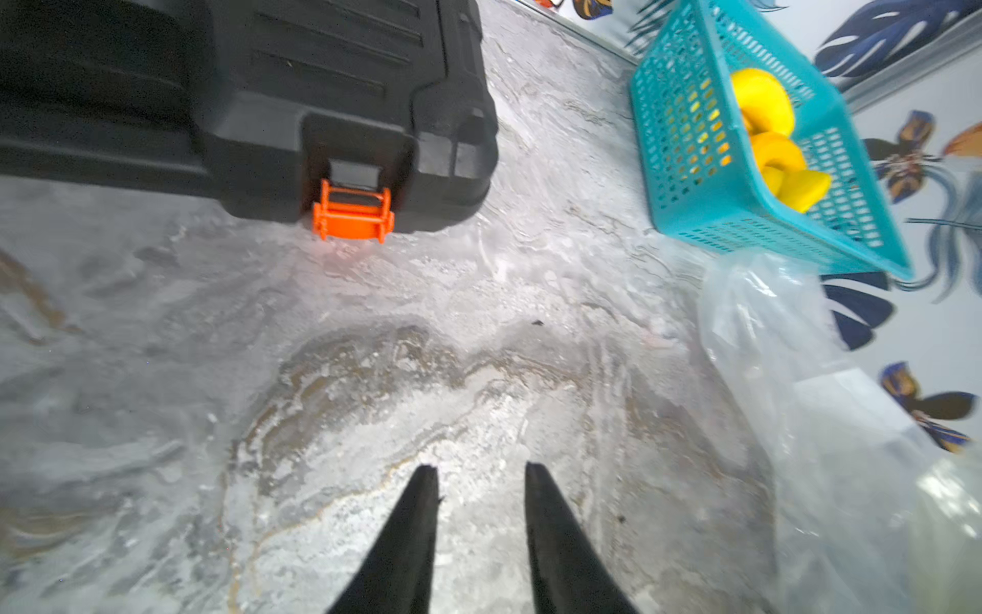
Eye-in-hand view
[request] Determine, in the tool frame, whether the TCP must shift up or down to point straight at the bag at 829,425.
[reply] Down
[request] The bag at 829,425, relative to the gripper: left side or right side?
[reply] Right
